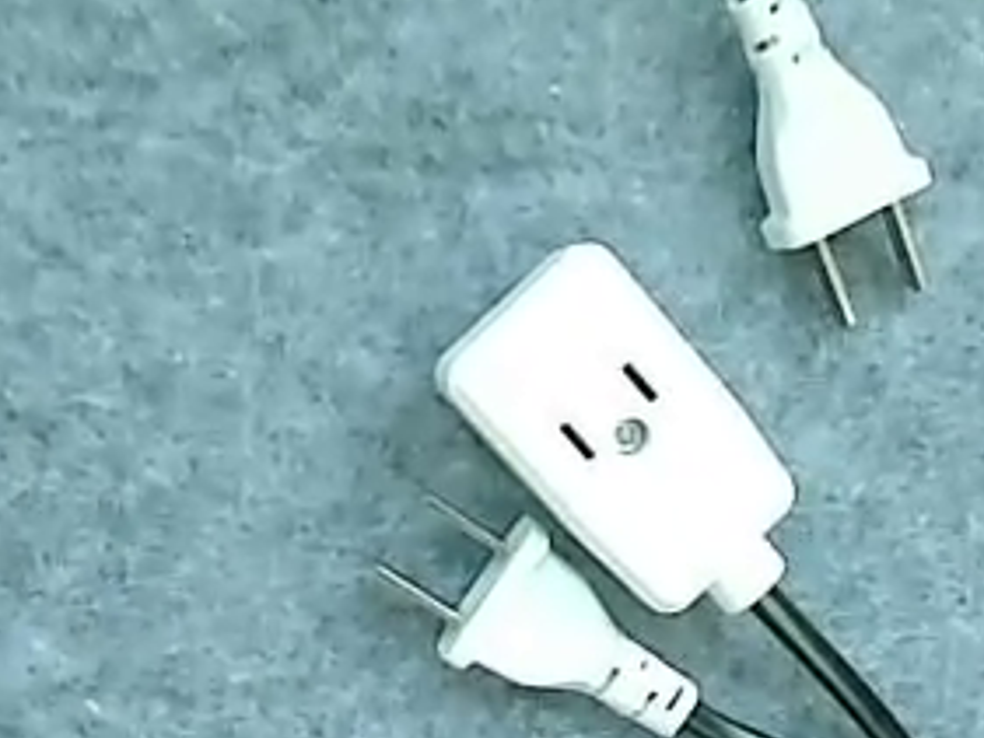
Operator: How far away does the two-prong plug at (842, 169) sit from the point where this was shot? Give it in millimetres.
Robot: 227
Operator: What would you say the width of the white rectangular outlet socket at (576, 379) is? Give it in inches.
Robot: 1.2
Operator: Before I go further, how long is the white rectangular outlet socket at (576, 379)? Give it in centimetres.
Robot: 5.7
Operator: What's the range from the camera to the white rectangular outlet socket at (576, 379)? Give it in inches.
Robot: 8.6
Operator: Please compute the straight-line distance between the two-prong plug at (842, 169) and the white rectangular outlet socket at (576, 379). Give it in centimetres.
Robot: 5.0
